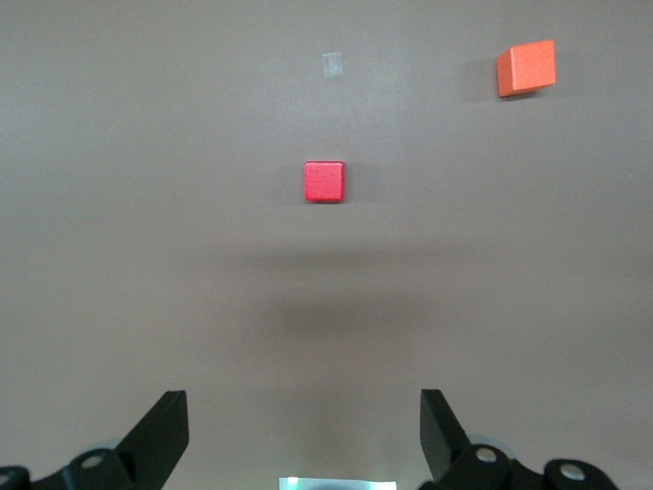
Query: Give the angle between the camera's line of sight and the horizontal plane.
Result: 77 degrees
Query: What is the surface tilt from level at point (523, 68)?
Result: 8 degrees
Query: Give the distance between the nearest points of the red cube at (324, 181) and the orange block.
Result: 21.2 centimeters
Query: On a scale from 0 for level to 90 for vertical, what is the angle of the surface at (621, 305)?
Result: 0 degrees
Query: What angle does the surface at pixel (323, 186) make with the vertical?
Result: 89 degrees
